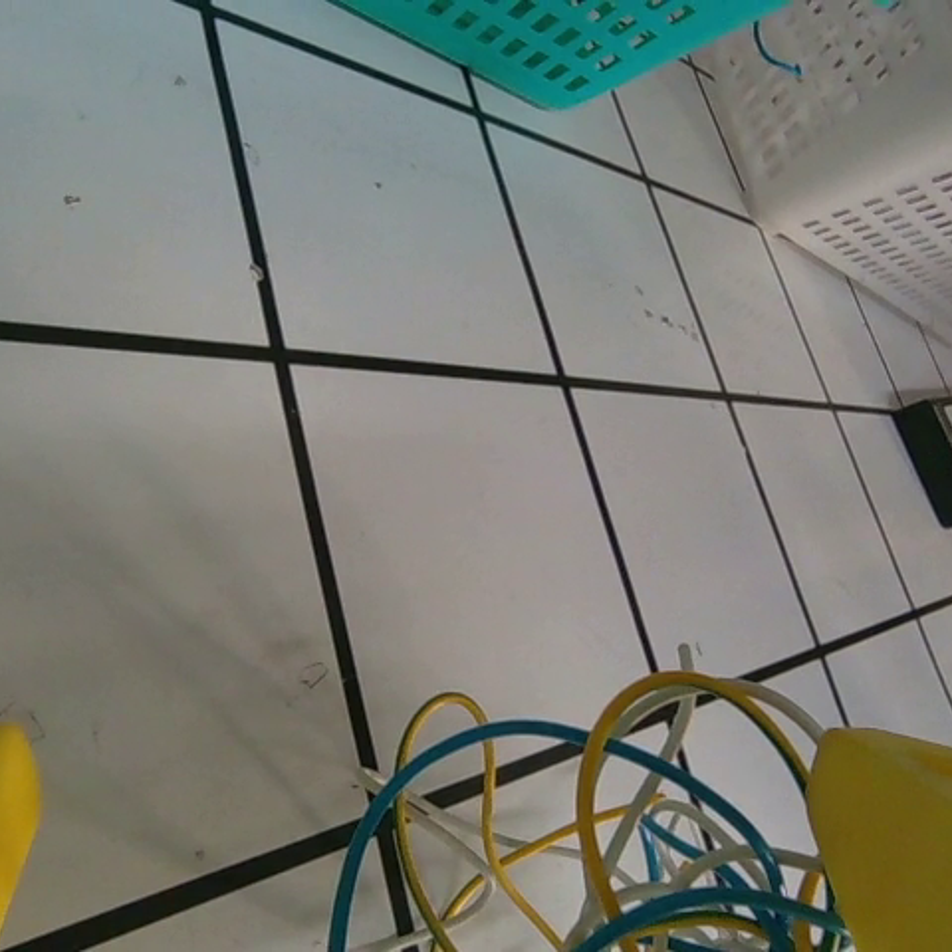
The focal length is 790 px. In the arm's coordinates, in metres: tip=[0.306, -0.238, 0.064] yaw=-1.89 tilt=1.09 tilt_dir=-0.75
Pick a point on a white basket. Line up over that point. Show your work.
White basket: pixel (895, 159)
Spot straight below the gripper: (213, 801)
Gap right in the image ~ 0.259 m
Gap up in the image ~ 0.274 m
Image right, in the arm's axes = (cos(yaw), sin(yaw)) = (cos(-1.89), sin(-1.89)) = (-0.314, -0.949)
Image up, in the arm's axes = (-sin(yaw), cos(yaw)) = (0.949, -0.314)
Move = gap right * image right + gap up * image up = 0.259 * (-0.314, -0.949) + 0.274 * (0.949, -0.314) = (0.179, -0.332) m
Target = tip + move = (0.306, -0.238) + (0.179, -0.332) = (0.485, -0.570) m
Length of the move = sqrt(0.179**2 + (-0.332)**2) = 0.377 m
Already lined up (within 0.02 m)? 0.377 >= 0.02, so no
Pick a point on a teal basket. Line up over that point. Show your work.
Teal basket: pixel (556, 54)
Spot straight below the gripper: (213, 801)
Gap right in the image ~ 0.077 m
Gap up in the image ~ 0.230 m
Image right, in the arm's axes = (cos(yaw), sin(yaw)) = (cos(-1.89), sin(-1.89)) = (-0.314, -0.949)
Image up, in the arm's axes = (-sin(yaw), cos(yaw)) = (0.949, -0.314)
Move = gap right * image right + gap up * image up = 0.077 * (-0.314, -0.949) + 0.230 * (0.949, -0.314) = (0.194, -0.145) m
Target = tip + move = (0.306, -0.238) + (0.194, -0.145) = (0.500, -0.383) m
Length of the move = sqrt(0.194**2 + (-0.145)**2) = 0.242 m
Already lined up (within 0.02 m)? 0.242 >= 0.02, so no
